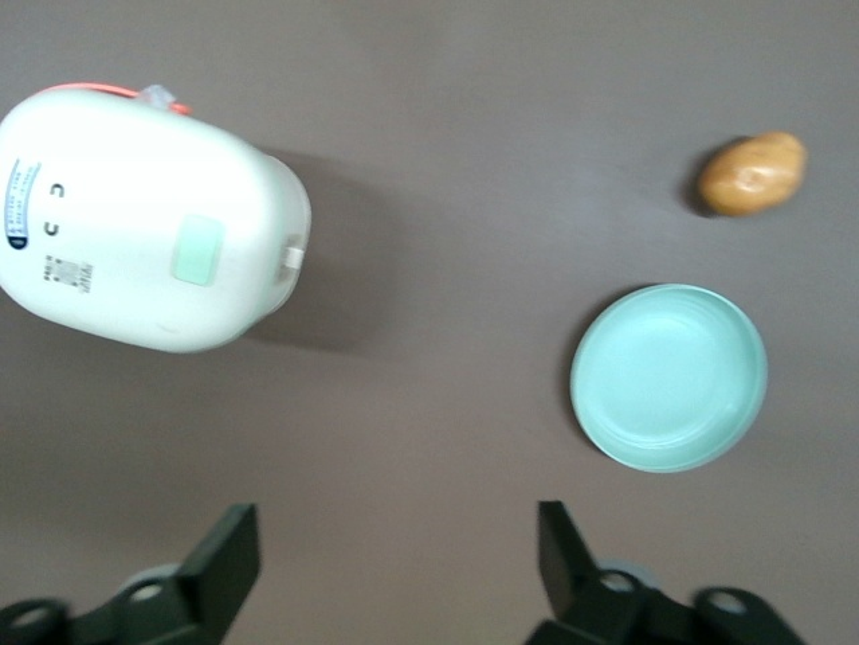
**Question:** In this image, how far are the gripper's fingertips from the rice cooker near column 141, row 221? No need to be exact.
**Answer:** 28 cm

